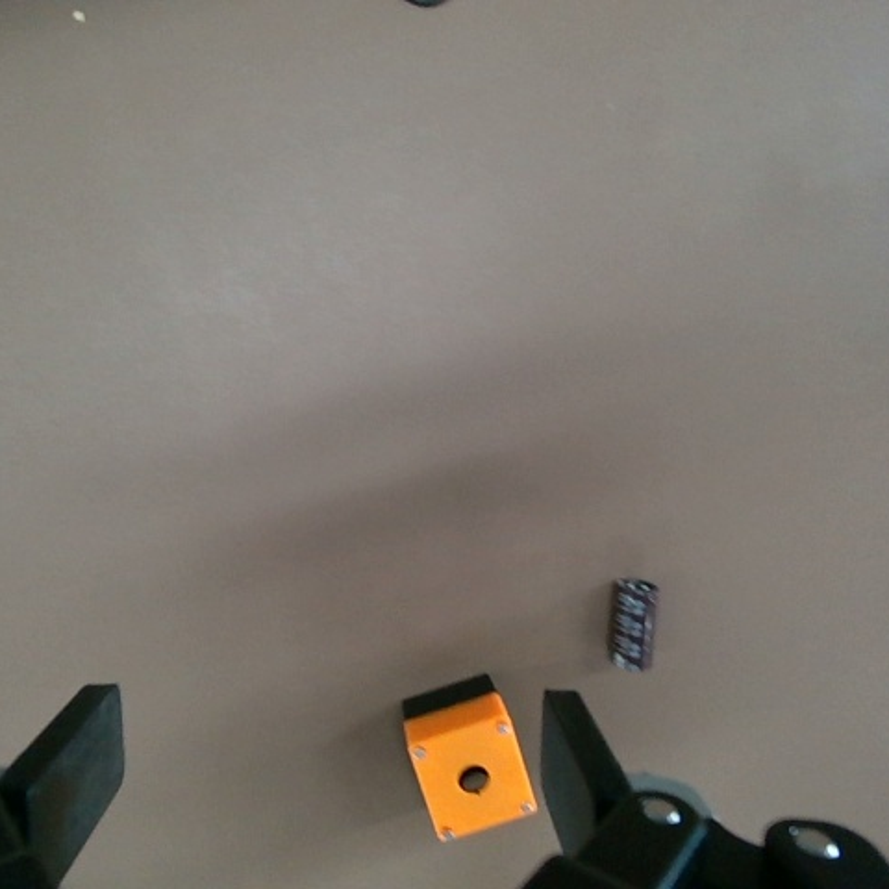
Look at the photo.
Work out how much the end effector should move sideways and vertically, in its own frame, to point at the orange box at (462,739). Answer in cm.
right 6.6cm, then down 17.7cm
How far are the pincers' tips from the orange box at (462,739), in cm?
36.0cm
